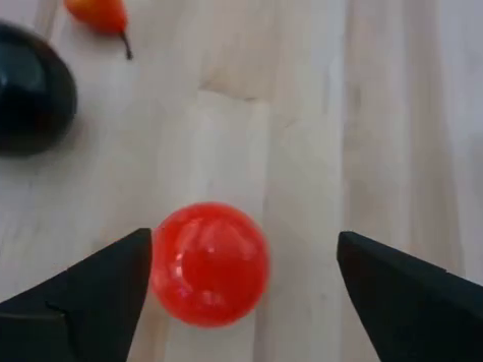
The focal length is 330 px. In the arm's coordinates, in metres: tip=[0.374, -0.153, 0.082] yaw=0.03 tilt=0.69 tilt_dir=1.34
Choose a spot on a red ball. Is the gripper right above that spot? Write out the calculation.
Red ball: at (209, 274)
Going straight down, the gripper lands at: (230, 251)
Offset right in the picture: about -0.008 m
Offset up in the picture: about -0.009 m
Picture right, in the arm's axes = (cos(yaw), sin(yaw)) = (cos(0.03), sin(0.03)) = (1.000, 0.030)
Picture up, in the arm's axes = (-sin(yaw), cos(yaw)) = (-0.030, 1.000)
Move = offset right * picture right + offset up * picture up = -0.008 * (1.000, 0.030) + (-0.009) * (-0.030, 1.000) = (-0.008, -0.009) m
New position = tip + move = (0.374, -0.153) + (-0.008, -0.009) = (0.366, -0.162) m
Distance to move = sqrt((-0.008)^2 + (-0.009)^2) = 0.012 m
Lined up (within 0.02 m)? 0.012 < 0.02, so yes
